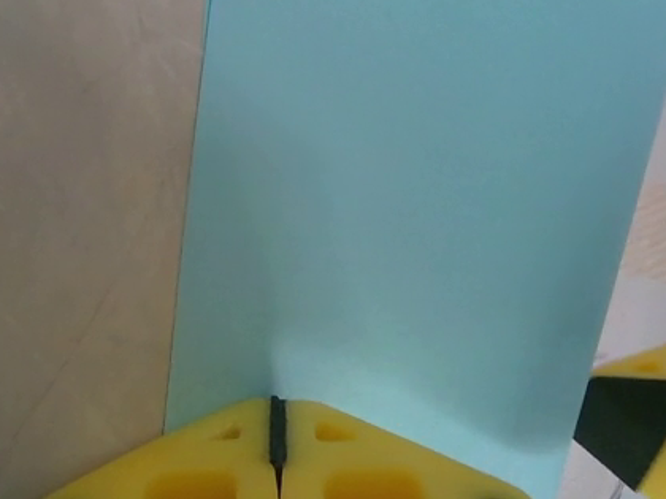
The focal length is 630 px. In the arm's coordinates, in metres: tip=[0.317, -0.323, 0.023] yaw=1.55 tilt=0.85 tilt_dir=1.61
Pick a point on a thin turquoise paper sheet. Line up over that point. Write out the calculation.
Thin turquoise paper sheet: pixel (452, 7)
Going straight down, the gripper lands at: (264, 426)
Error right in the image ≈ 0.026 m
Error up in the image ≈ 0.060 m
Image right, in the arm's axes = (cos(yaw), sin(yaw)) = (cos(1.55), sin(1.55)) = (0.021, 1.000)
Image up, in the arm's axes = (-sin(yaw), cos(yaw)) = (-1.000, 0.021)
Move = error right · image right + error up · image up = 0.026 · (0.021, 1.000) + 0.060 · (-1.000, 0.021) = (-0.059, 0.027) m
Goal = tip + move = (0.317, -0.323) + (-0.059, 0.027) = (0.258, -0.296) m
Length of the move = √((-0.059)² + 0.027²) = 0.065 m
Lined up to begin with (within 0.02 m)? 0.065 ≥ 0.02, so no
